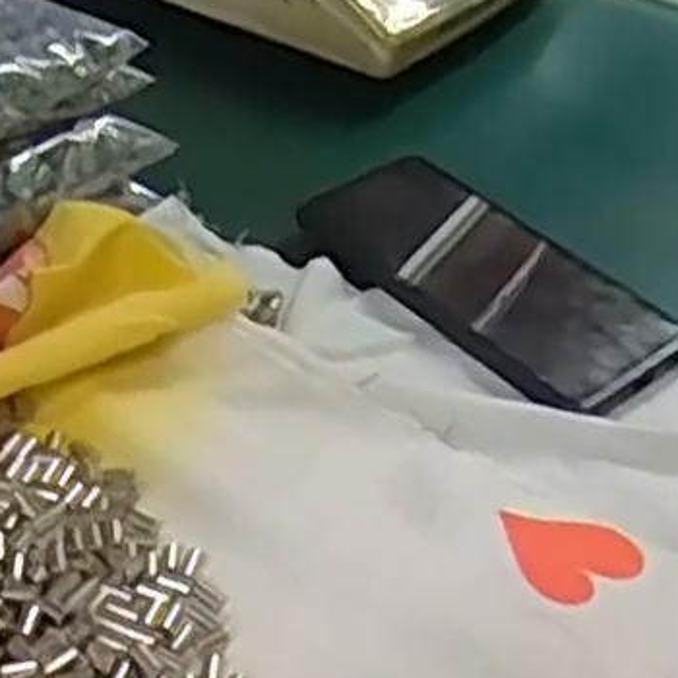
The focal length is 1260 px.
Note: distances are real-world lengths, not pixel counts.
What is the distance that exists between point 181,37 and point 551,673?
0.473 metres

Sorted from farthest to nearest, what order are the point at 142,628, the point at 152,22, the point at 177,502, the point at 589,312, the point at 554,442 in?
1. the point at 152,22
2. the point at 589,312
3. the point at 554,442
4. the point at 177,502
5. the point at 142,628

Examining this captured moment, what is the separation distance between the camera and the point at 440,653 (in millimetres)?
386

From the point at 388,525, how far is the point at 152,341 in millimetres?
110

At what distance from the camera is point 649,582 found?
42.2cm

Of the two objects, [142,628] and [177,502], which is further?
[177,502]

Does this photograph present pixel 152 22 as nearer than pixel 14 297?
No

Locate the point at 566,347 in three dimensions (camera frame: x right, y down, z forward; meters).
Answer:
(0.089, 0.003, 0.504)

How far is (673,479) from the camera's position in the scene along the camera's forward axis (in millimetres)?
462

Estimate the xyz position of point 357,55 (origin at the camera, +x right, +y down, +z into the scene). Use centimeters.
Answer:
(1.0, -15.0, 66.5)

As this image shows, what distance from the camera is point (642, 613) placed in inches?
16.22

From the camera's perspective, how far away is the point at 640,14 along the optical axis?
2.794 feet

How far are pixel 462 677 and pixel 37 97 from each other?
0.261m

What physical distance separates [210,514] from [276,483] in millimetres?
26

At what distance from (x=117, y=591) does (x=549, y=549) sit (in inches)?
5.69

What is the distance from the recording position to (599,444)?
468mm

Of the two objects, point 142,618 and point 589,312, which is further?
point 589,312

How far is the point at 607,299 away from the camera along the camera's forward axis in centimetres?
52.8

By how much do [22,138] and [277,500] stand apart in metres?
0.178

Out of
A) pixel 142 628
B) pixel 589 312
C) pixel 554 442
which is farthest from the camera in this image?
pixel 589 312

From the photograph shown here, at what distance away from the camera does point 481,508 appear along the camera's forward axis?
0.441 m

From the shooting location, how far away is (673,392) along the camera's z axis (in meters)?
0.497

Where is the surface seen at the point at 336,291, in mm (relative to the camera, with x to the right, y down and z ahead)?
(-1, -20, 532)
